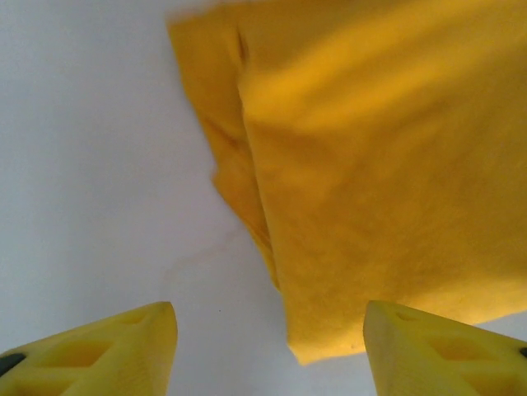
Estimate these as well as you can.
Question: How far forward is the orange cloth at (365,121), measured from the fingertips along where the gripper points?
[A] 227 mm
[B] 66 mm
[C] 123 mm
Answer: [C]

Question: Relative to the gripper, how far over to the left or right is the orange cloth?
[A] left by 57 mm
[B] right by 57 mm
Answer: [B]

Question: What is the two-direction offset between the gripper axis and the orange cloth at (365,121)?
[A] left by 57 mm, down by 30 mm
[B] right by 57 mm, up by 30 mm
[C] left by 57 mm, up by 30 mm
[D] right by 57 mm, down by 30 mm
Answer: [B]

